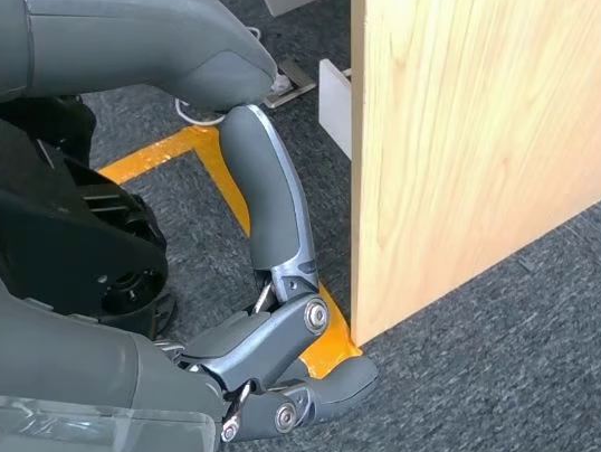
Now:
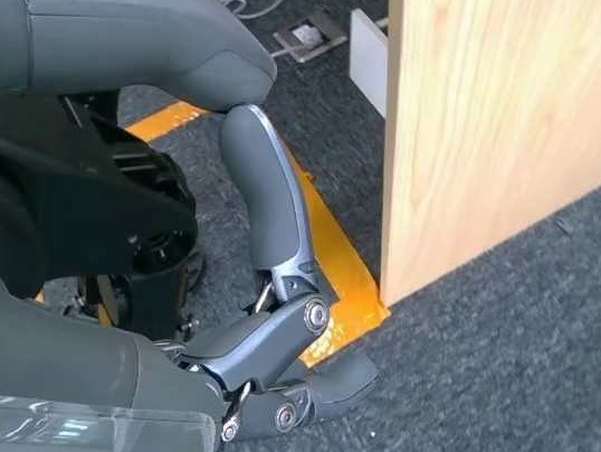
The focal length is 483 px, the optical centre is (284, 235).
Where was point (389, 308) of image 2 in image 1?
[360, 347]
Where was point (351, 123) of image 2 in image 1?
[320, 166]
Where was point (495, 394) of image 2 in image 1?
[466, 432]
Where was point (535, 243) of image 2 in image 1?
[499, 281]
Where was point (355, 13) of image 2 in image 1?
[323, 63]
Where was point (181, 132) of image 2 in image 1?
[153, 174]
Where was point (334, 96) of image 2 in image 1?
[304, 140]
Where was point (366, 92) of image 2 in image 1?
[335, 136]
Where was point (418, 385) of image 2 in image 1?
[390, 425]
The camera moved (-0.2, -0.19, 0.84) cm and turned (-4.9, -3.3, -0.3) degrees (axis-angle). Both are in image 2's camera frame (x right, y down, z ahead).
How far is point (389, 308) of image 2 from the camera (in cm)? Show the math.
Match in image 1: (360, 347)
Lens distortion: small
Without the rotation = (360, 347) rotated by (4.9, 3.3, 0.3) degrees = (387, 306)
Disparity in x = 387 - 389 = -2 px, too small to triangulate
Estimated depth ≈ 78.5 cm
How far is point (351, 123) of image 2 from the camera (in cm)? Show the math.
Match in image 1: (320, 166)
Lens distortion: small
Without the rotation = (320, 166) rotated by (4.9, 3.3, 0.3) degrees = (349, 123)
Disparity in x = 349 - 351 = -2 px, too small to triangulate
Estimated depth ≈ 97.6 cm
